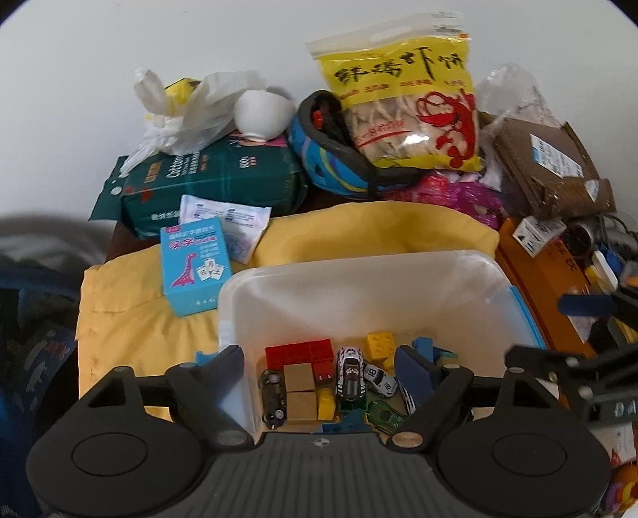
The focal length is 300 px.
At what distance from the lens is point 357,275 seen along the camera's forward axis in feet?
0.854

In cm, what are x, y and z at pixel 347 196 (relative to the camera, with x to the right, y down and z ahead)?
(4.6, -14.1, 46.6)

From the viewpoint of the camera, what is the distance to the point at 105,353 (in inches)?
10.93

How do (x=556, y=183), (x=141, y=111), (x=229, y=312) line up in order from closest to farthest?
(x=229, y=312)
(x=556, y=183)
(x=141, y=111)

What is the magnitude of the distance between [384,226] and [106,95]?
551mm

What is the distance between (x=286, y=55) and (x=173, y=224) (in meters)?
0.342

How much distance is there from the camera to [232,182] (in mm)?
384

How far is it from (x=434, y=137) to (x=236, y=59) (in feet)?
1.154

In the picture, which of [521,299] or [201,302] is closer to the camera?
[521,299]

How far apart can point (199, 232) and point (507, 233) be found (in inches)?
18.11

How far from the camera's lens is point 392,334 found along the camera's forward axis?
14.19 inches

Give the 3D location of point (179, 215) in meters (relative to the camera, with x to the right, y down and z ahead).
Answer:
(-0.207, -0.101, 0.399)

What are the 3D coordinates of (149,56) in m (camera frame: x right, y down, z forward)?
(-0.285, -0.383, 0.327)

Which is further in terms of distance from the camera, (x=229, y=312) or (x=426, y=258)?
(x=426, y=258)

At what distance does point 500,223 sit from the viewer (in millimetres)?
430

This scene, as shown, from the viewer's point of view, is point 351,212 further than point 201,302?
Yes

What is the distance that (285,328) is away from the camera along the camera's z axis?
299 mm

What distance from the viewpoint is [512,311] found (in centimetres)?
24.9

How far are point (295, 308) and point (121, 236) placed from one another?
0.365 m

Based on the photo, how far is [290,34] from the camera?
361 mm

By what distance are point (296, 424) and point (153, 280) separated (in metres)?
0.251

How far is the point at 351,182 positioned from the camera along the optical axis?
0.431m

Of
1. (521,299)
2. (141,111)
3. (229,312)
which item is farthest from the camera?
(141,111)
